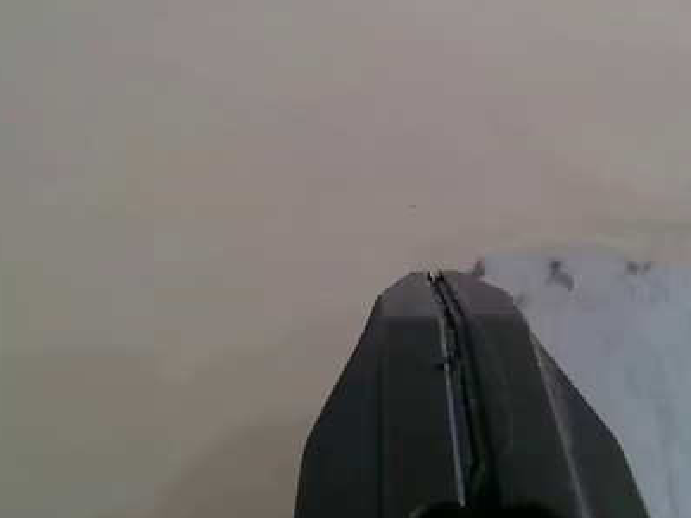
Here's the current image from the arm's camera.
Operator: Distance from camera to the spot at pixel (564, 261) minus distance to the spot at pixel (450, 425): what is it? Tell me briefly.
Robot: About 7.2 centimeters further away.
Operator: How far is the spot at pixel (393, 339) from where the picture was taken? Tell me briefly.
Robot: Roughly 7.4 centimeters.
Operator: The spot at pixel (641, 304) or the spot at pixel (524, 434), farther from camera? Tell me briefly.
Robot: Farther: the spot at pixel (641, 304)
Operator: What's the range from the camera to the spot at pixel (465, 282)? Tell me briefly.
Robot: Roughly 8.9 centimeters from the viewpoint.
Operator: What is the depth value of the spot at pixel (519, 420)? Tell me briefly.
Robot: Looks like 6.3 centimeters.
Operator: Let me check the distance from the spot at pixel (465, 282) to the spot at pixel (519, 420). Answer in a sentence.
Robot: The distance is about 2.9 centimeters.
